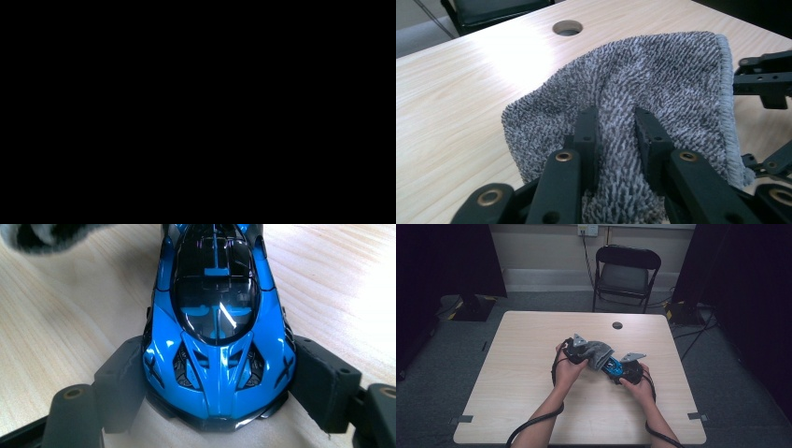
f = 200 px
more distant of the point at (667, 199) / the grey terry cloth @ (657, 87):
grey terry cloth @ (657, 87)
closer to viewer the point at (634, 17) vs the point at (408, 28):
point at (634, 17)
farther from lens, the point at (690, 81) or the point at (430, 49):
point at (430, 49)
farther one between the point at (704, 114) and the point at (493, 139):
point at (493, 139)
